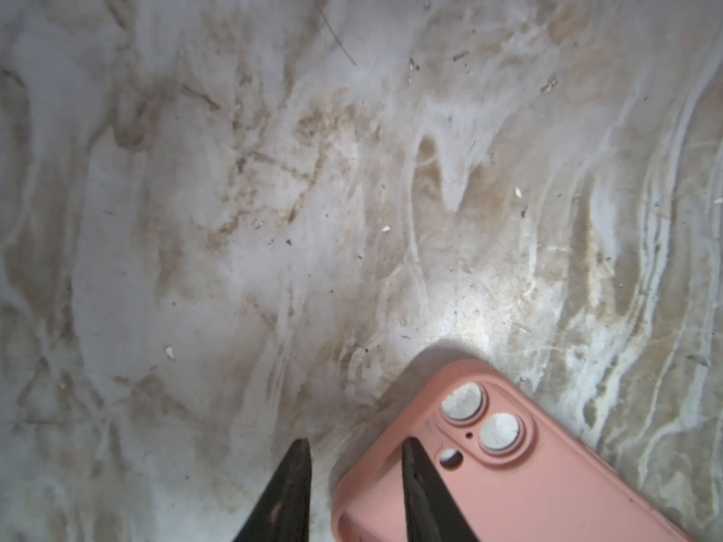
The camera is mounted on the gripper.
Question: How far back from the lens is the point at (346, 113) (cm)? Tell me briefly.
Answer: The depth of the point at (346, 113) is 8.8 centimeters.

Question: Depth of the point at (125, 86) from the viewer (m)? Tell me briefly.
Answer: From where the picture was taken, the point at (125, 86) is about 0.084 meters away.

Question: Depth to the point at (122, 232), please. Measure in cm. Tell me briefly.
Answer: The point at (122, 232) sits 8.9 centimeters from the camera.

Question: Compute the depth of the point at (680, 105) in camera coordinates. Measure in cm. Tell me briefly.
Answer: The point at (680, 105) is at a depth of 9.1 centimeters.

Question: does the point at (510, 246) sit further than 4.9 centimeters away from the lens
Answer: yes

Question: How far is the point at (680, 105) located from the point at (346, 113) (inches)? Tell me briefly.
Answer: The Euclidean distance from the point at (680, 105) to the point at (346, 113) measures 3.8 inches.

